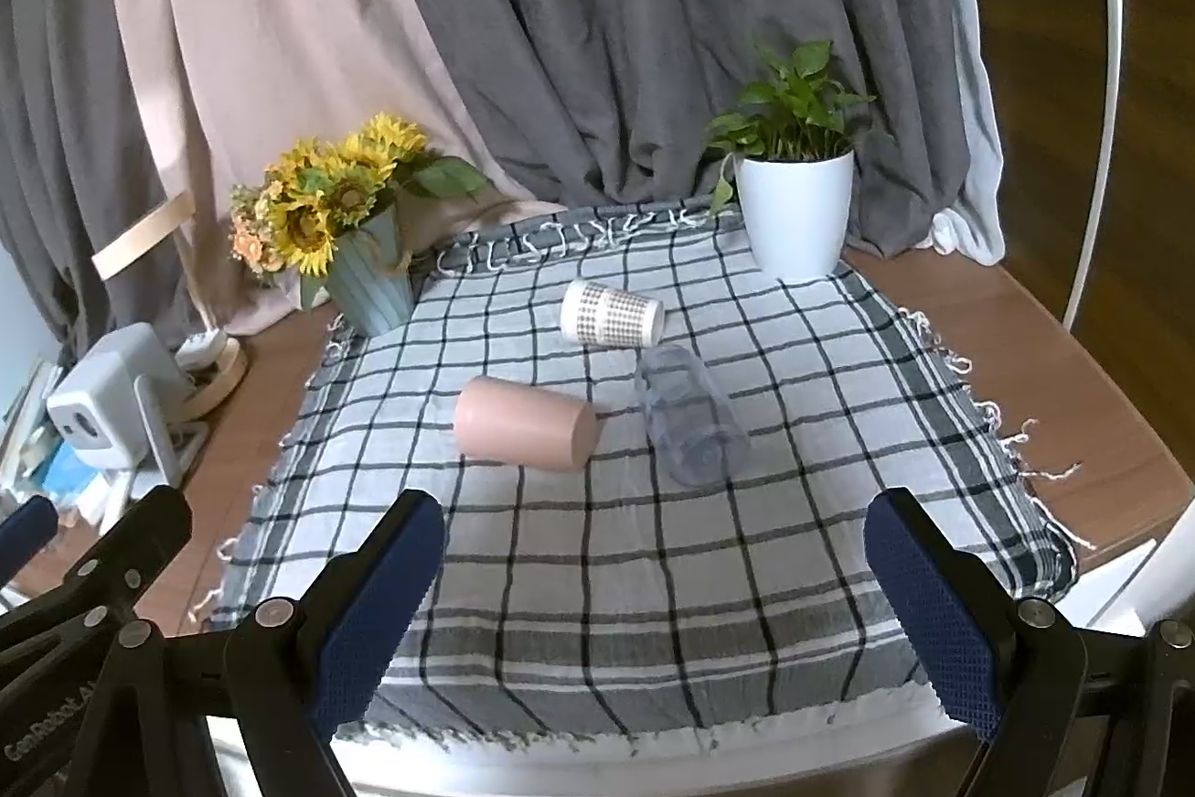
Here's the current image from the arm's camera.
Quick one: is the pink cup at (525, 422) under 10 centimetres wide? Yes
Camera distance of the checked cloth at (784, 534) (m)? 0.385
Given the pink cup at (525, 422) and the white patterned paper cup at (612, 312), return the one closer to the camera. pink cup
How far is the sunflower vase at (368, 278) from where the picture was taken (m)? 0.651
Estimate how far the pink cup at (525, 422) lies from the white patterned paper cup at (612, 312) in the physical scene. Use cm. 16.5
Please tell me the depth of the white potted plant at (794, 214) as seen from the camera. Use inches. 23.5
